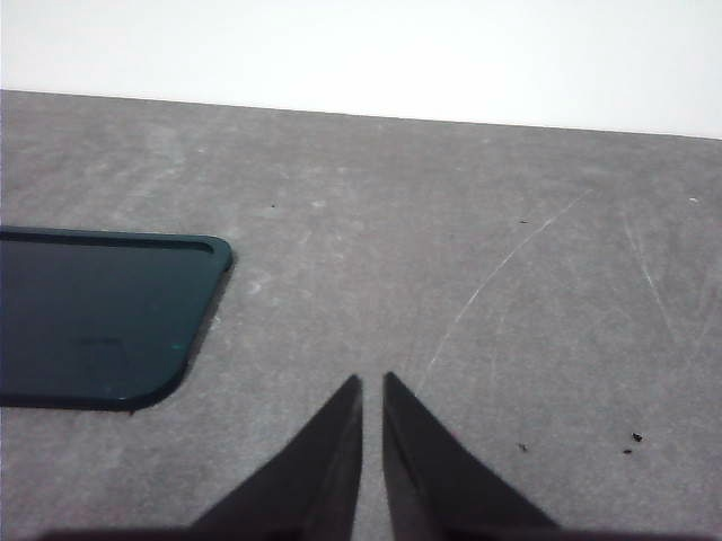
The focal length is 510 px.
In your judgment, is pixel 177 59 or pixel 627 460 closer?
pixel 627 460

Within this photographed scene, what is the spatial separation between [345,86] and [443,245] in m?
0.34

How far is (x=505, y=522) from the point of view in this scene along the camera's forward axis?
67 mm

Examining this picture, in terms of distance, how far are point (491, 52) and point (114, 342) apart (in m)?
0.55

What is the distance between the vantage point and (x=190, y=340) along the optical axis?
0.29 m

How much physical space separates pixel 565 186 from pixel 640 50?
246mm

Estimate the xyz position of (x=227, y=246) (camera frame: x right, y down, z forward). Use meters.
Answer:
(-0.106, -0.017, 0.379)

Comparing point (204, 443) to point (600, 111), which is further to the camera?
point (600, 111)

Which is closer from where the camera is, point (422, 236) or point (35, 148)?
point (422, 236)

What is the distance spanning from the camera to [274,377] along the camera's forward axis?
28.3 cm

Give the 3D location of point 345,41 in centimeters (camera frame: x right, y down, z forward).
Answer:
(-3.0, -28.4, 63.4)

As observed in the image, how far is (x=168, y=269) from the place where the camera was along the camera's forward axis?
355 millimetres

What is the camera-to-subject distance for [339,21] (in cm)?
62.2

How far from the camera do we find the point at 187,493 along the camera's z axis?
0.730 feet

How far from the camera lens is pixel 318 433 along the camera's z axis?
9.2cm

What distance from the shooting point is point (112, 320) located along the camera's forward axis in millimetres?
307

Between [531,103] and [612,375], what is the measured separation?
47.0 centimetres
